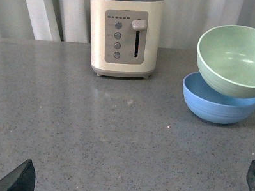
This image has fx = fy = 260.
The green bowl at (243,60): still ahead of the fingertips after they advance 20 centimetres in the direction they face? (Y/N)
Y

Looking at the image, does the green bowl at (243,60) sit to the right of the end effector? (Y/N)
Y

